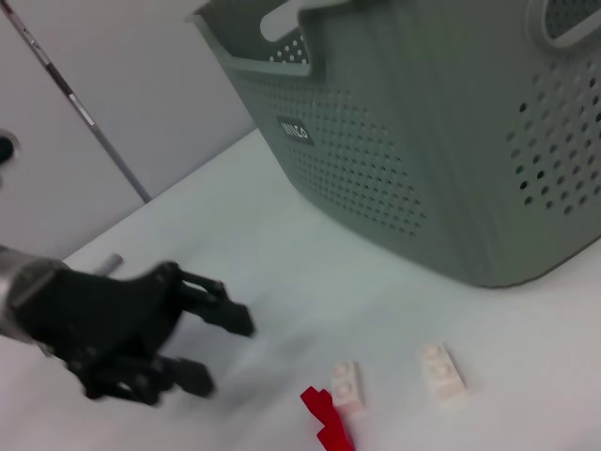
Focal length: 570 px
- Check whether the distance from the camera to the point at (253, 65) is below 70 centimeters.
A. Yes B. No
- A
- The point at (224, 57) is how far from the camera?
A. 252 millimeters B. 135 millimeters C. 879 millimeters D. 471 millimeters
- D
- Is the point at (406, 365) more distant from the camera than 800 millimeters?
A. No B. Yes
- A
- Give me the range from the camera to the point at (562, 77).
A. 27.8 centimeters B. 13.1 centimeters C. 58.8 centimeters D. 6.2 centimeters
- A
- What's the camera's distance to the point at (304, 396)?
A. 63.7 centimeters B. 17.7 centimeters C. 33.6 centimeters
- C
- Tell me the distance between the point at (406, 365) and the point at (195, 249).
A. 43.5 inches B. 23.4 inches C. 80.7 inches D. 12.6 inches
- D
